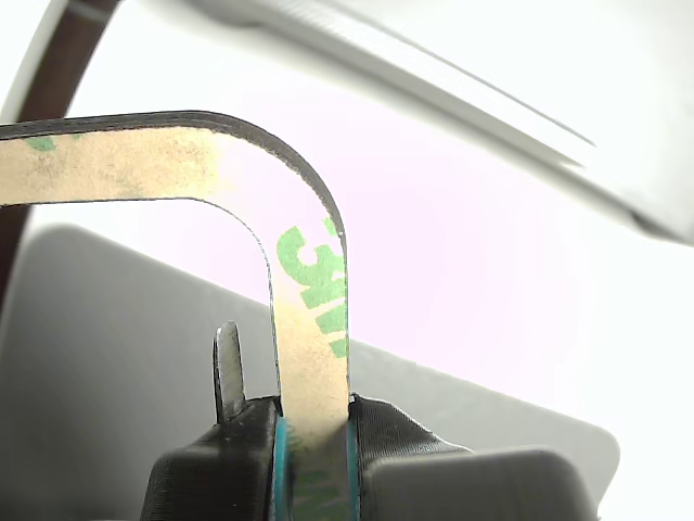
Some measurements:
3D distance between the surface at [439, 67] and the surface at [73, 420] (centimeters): 18.6
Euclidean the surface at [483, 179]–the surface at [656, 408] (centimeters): 13.0
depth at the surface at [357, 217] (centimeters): 26.1
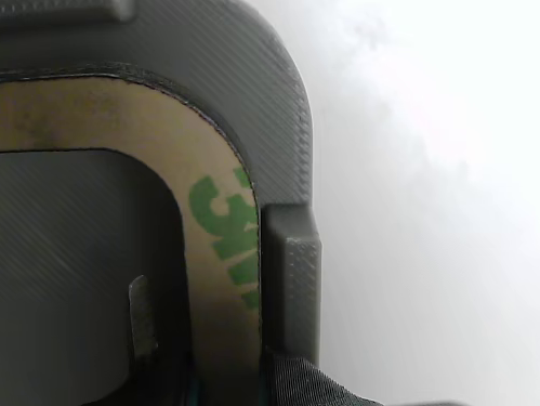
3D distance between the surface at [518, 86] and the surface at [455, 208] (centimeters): 3.9
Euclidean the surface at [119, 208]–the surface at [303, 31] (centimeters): 7.5
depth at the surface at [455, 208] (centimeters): 20.0
